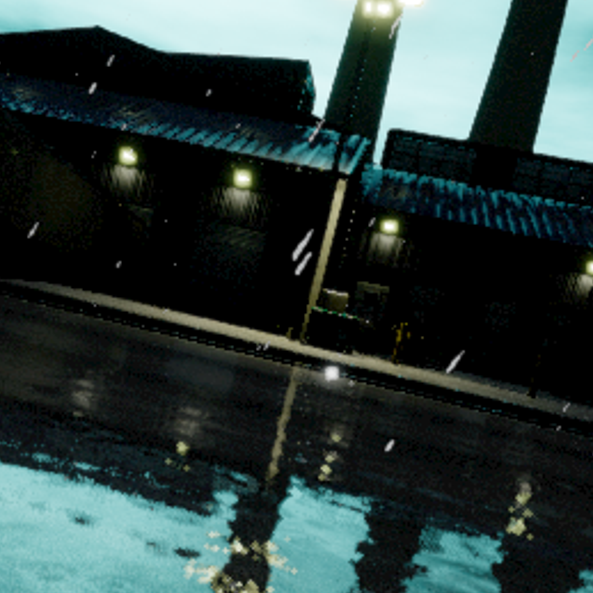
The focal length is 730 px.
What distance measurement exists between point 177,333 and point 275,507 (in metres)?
12.5

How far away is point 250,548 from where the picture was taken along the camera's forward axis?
4.11m

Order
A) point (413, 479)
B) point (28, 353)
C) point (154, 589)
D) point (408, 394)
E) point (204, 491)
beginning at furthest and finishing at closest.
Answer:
point (408, 394)
point (28, 353)
point (413, 479)
point (204, 491)
point (154, 589)

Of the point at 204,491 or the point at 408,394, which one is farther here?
the point at 408,394

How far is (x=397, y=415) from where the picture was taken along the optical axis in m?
12.1

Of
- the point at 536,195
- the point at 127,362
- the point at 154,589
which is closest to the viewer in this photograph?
the point at 154,589

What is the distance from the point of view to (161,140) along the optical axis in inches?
999

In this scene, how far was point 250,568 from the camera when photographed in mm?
3794

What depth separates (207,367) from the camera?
12.4 m

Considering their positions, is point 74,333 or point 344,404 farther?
point 74,333

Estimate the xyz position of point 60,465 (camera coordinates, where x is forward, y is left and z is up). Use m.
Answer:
(4.74, 1.62, -1.17)

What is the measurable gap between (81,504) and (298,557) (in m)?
1.32

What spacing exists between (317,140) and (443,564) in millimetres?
25240

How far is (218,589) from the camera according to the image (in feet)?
11.2

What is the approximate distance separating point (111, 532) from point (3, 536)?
2.06ft

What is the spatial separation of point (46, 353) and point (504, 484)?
235 inches

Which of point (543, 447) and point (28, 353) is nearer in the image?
point (28, 353)

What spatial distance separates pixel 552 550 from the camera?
586 cm

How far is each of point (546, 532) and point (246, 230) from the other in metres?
25.9

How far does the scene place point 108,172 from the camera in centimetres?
3181

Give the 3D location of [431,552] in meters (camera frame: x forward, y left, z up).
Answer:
(4.96, -0.90, -1.76)

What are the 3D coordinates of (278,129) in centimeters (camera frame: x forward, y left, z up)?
(2979, 93, 625)

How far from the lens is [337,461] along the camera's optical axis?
7242mm
